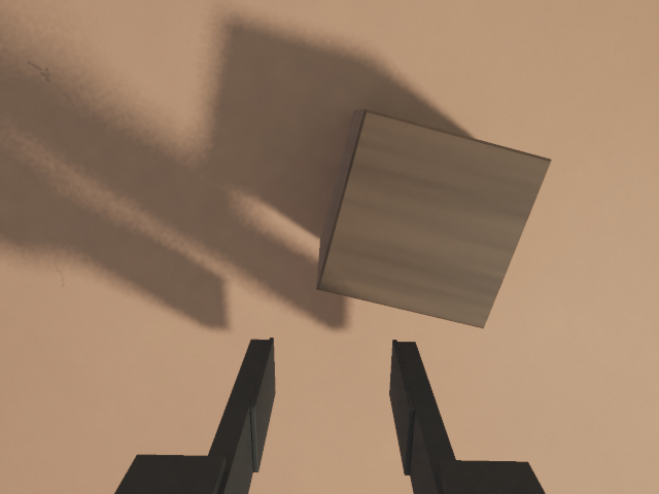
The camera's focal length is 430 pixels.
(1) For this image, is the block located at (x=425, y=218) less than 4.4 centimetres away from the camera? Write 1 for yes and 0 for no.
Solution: 0
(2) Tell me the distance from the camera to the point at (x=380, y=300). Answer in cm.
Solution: 8.7
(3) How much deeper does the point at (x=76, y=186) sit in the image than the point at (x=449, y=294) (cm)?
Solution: 3.0
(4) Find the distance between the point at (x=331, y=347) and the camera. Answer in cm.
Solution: 13.1
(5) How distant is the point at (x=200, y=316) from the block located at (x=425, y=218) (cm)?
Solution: 7.8
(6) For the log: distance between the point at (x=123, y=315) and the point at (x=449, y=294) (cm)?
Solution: 9.6
